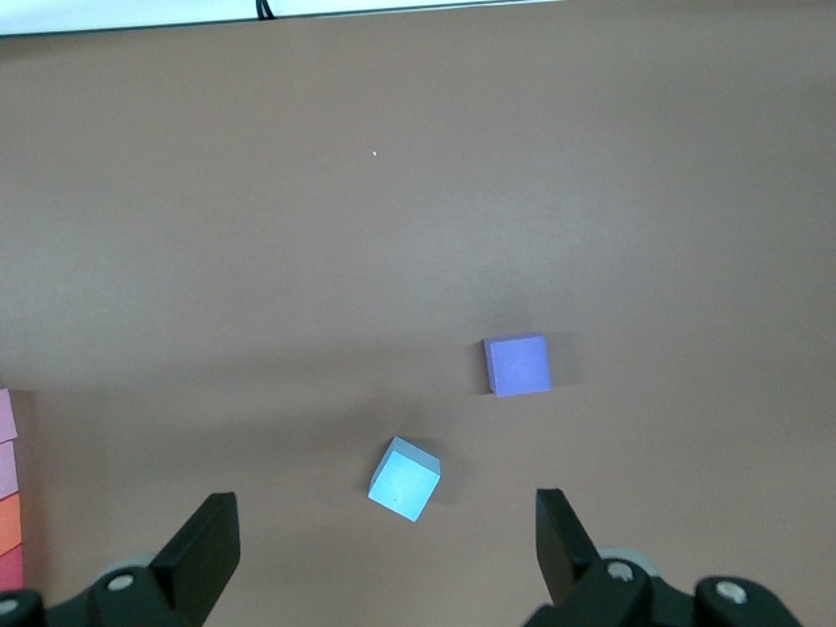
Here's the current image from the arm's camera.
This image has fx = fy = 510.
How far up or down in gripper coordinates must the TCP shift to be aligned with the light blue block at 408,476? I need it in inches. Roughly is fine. down 6 inches
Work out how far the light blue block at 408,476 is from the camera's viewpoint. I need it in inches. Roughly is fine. 22 inches
